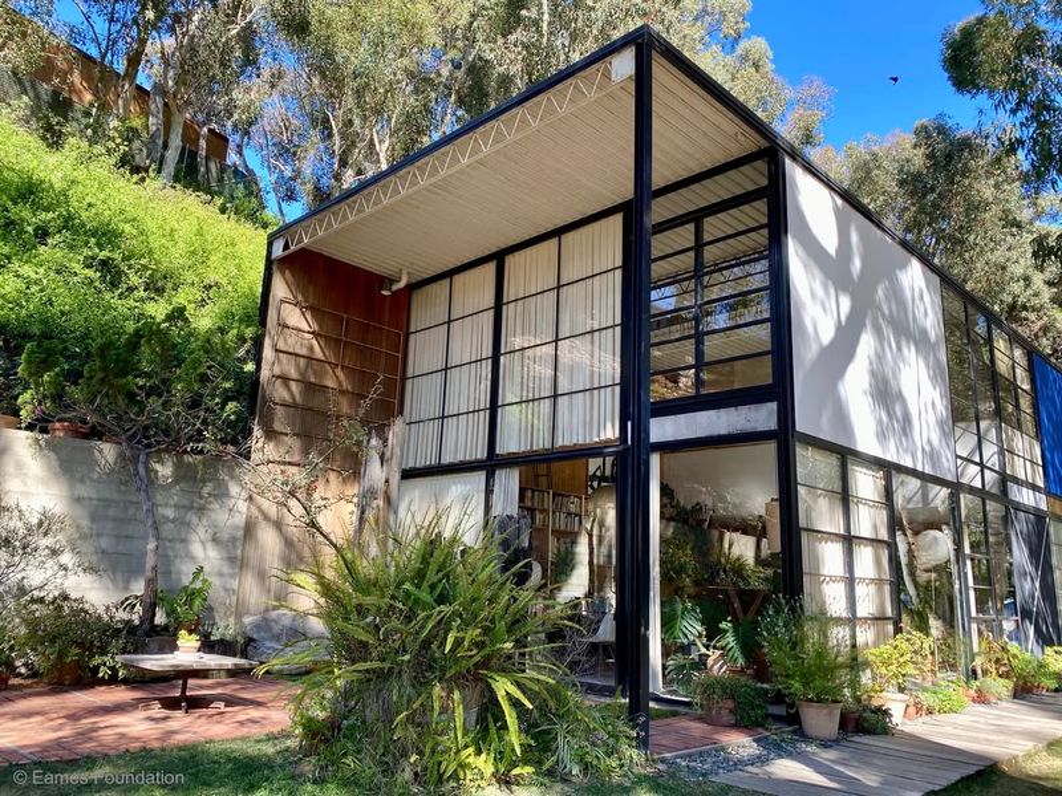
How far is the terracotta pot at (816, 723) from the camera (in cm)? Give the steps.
Edge pixels: (797, 710), (841, 710)
True span ≈ 31.6 cm
Span in pixels = 841 - 797 = 44 px
Focal length ≈ 770 px
Depth = focal length · true span / span in pixels = 770 · 31.6 / 44 = 553.0 cm
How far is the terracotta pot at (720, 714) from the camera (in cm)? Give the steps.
Edge pixels: (701, 713), (735, 713)
True span ≈ 25.3 cm
Span in pixels = 735 - 701 = 34 px
Depth = focal length · true span / span in pixels = 770 · 25.3 / 34 = 573.0 cm
